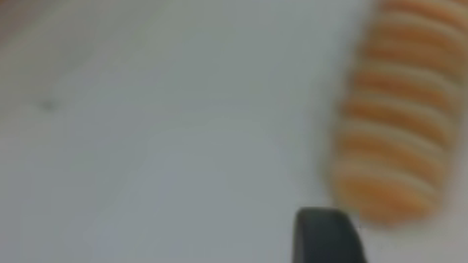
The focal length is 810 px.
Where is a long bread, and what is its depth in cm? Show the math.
Pixel: (404, 94)
Endpoints: (346, 82), (467, 113)
Span in the image = sqrt((467 - 346)^2 + (113 - 82)^2) = 125 px
Physical span: about 6.2 cm
Depth = focal length * physical span / span in the image = 810 * 6.2 / 125 = 40.2 cm
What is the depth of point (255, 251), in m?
0.425
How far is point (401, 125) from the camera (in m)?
0.399
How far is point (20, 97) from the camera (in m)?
0.488
